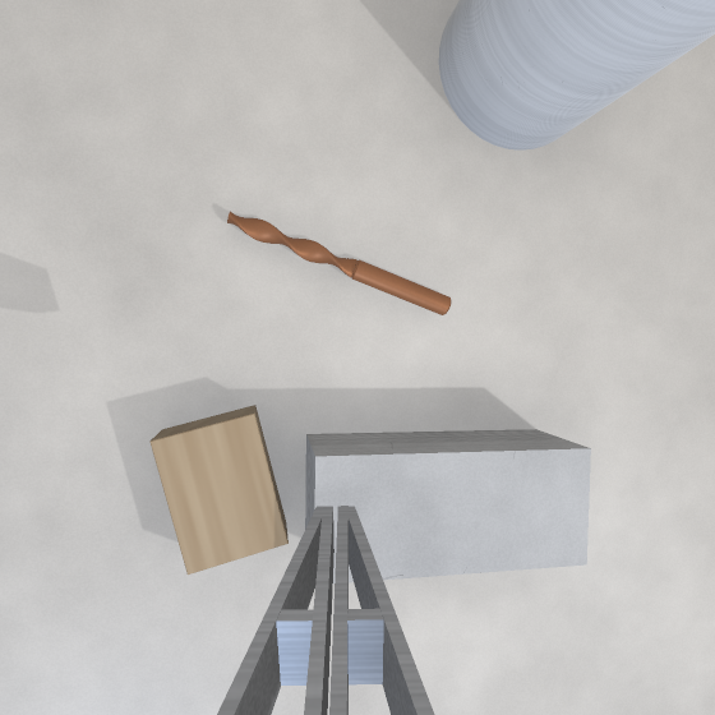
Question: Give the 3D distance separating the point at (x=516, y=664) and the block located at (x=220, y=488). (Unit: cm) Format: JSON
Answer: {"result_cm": 15.8}

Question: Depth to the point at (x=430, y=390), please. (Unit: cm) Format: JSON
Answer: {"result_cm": 21.3}

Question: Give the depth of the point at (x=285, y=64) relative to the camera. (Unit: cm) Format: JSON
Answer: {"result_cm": 19.7}

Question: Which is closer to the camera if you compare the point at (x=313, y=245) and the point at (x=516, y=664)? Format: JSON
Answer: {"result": "point at (x=313, y=245)"}

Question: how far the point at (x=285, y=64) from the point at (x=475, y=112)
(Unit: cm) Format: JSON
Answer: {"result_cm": 7.7}

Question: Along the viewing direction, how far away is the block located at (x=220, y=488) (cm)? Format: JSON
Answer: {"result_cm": 17.7}

